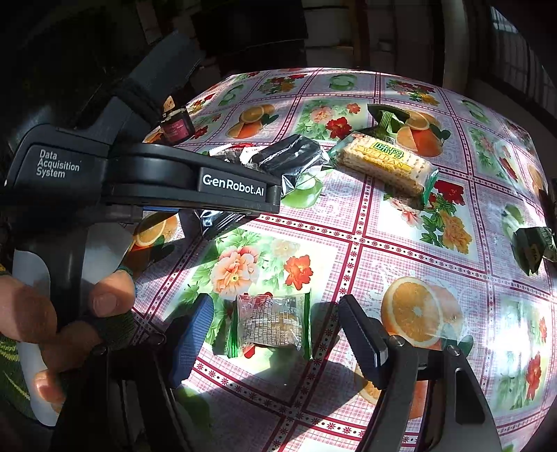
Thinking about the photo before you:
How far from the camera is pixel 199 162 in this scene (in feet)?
0.243

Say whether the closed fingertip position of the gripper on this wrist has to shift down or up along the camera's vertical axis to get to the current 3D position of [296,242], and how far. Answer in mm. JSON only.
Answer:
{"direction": "up", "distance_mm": 35}

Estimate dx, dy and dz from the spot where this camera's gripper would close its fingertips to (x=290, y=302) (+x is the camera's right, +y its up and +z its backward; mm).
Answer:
(8, 2, 14)

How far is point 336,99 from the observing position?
25.9cm

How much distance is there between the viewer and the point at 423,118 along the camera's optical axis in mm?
199

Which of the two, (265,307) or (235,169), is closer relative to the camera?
(235,169)

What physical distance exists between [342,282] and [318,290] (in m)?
0.017

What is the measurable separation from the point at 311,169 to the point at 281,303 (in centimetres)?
12.2

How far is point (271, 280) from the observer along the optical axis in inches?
5.62

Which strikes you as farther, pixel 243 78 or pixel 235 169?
pixel 243 78

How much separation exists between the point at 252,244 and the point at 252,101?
307 mm

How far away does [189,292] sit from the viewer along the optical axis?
147 mm

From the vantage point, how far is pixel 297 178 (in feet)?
0.570

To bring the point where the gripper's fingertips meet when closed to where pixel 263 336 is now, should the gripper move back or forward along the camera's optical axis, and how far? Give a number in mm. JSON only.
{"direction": "back", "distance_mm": 27}

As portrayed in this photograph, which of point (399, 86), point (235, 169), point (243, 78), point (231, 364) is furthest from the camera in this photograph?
point (243, 78)

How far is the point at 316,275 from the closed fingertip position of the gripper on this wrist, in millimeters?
31

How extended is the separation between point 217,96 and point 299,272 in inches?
19.36

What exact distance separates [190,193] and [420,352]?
0.362ft

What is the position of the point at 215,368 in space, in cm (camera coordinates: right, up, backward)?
(-3.7, -7.9, -11.1)

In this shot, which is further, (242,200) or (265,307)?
(265,307)

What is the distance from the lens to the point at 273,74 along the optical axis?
0.375m

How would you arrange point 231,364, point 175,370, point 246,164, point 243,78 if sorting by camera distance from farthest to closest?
point 243,78
point 246,164
point 231,364
point 175,370

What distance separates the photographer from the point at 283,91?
313 millimetres

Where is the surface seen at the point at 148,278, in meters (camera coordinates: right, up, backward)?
(-0.110, -0.034, -0.161)

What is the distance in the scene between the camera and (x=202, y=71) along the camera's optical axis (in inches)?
78.30

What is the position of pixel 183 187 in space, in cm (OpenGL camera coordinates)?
(-3.3, 1.9, -7.1)

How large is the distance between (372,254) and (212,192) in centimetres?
11.3
